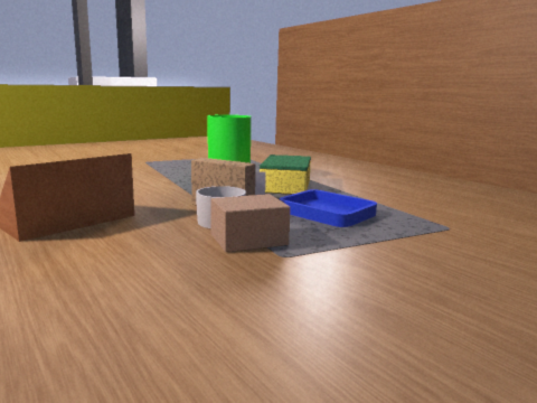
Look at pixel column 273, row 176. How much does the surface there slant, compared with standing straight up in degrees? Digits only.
2
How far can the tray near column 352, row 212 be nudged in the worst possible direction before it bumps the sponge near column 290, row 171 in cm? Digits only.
3
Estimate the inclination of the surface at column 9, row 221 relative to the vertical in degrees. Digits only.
0
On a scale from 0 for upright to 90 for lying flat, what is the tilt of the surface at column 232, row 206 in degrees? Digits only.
88
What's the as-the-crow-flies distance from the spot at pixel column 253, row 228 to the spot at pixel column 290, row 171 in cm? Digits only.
23
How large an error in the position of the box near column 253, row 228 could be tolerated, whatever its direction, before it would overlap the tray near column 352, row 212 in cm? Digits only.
6
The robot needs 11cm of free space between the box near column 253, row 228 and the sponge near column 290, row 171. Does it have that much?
yes
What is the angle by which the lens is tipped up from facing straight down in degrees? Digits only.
75
